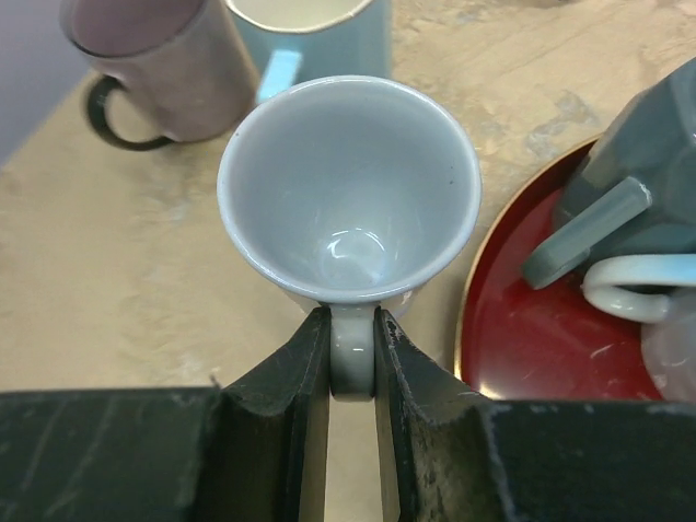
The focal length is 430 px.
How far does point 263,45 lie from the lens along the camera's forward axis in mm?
207

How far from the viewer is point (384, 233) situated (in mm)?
189

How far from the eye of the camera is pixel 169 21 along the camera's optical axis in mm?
245

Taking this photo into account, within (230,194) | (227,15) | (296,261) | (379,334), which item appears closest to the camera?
(379,334)

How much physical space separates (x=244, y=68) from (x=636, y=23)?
282mm

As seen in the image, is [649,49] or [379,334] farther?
[649,49]

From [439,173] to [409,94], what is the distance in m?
0.030

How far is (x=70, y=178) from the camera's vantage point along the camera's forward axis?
32.2 centimetres

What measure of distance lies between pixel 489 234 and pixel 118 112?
0.294 metres

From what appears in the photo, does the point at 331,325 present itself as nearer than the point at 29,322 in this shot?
Yes

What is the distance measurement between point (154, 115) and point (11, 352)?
180 mm

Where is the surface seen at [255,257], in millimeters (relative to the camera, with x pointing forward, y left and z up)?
(128, 27, 1)

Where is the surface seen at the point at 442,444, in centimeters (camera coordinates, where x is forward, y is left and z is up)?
(4.2, -0.9, -1.8)

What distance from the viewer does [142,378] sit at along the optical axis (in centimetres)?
26.3

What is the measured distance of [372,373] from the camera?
12.7 cm

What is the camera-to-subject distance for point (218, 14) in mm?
254

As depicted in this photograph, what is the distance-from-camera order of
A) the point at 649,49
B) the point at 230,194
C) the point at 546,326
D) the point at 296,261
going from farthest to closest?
1. the point at 649,49
2. the point at 546,326
3. the point at 296,261
4. the point at 230,194

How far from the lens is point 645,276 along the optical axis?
0.621 feet

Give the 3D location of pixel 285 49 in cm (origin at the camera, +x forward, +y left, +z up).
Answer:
(20.2, 2.9, 9.9)

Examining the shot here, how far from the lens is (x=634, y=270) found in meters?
0.194

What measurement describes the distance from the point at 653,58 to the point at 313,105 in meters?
0.275

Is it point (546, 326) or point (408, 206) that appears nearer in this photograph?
point (408, 206)

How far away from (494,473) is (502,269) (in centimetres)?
23.6
